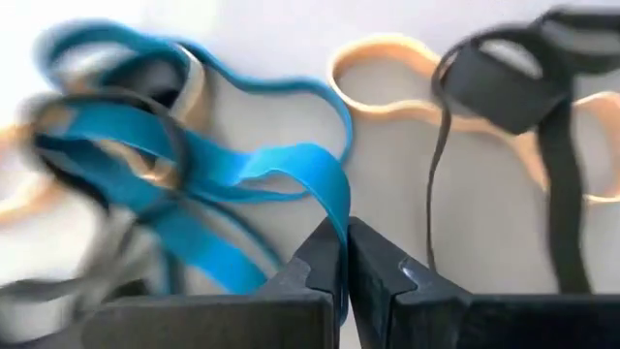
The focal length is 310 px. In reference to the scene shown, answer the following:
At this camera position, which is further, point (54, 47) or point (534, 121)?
point (54, 47)

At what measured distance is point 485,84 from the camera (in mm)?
126

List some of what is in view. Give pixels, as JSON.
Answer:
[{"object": "blue band", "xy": [336, 215]}]

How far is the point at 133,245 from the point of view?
0.476 ft

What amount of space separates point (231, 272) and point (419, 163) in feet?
0.341

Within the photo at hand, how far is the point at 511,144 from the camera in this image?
0.154 meters

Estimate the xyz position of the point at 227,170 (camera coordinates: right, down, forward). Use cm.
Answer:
(-4.0, -0.3, 14.6)

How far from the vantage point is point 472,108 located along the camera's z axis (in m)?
0.133

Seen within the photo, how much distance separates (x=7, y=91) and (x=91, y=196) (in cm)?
8.5

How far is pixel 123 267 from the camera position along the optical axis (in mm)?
144

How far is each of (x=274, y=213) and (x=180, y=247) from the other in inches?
1.82

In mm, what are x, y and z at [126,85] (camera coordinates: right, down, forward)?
(-90, -44, 150)

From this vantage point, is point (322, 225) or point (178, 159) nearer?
point (322, 225)

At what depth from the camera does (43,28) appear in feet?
0.554

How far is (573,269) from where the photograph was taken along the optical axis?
0.141m

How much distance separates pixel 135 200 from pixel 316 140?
0.289 feet

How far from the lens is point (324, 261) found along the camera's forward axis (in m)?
0.072

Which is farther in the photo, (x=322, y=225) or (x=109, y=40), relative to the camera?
(x=109, y=40)
